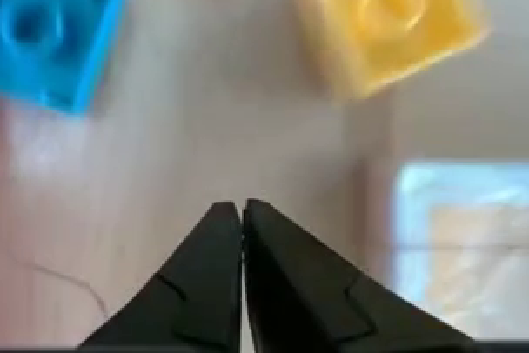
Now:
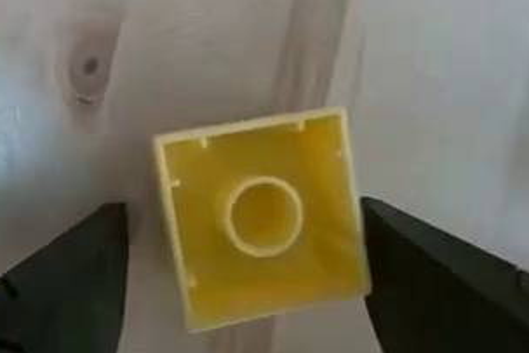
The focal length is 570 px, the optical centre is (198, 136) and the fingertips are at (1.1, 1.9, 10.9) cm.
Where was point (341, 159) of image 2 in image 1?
out of view
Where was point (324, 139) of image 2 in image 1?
out of view
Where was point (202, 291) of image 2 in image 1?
[366, 62]
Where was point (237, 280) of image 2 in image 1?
[378, 60]
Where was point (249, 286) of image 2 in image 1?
[388, 61]
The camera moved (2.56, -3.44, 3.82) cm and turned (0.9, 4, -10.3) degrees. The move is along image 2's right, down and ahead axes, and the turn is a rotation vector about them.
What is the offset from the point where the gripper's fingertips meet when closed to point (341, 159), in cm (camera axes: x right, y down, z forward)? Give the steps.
Same point in image 1: out of view, so can't triangulate
Estimated depth ≈ 9.1 cm
Right of the camera = (x - centre x) · depth / focal length = (341 - 198) · 9.1 / 570 = 2.3 cm
Down from the camera = (y - centre y) · depth / focal length = (159 - 136) · 9.1 / 570 = 0.4 cm
Offset = (right, down, depth) - fingertips = (2.3, 0.4, 9.1) - (1.1, 1.9, 10.9) = (1.2, -1.5, -1.8) cm
Would the fingertips close on that exact spot? no
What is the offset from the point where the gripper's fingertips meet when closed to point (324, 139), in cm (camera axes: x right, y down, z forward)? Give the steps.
Same point in image 1: out of view, so can't triangulate
Estimated depth ≈ 9.2 cm
Right of the camera = (x - centre x) · depth / focal length = (324 - 198) · 9.2 / 570 = 2.0 cm
Down from the camera = (y - centre y) · depth / focal length = (139 - 136) · 9.2 / 570 = 0.0 cm
Offset = (right, down, depth) - fingertips = (2.0, 0.0, 9.2) - (1.1, 1.9, 10.9) = (0.9, -1.9, -1.7) cm
Would the fingertips close on that exact spot? no
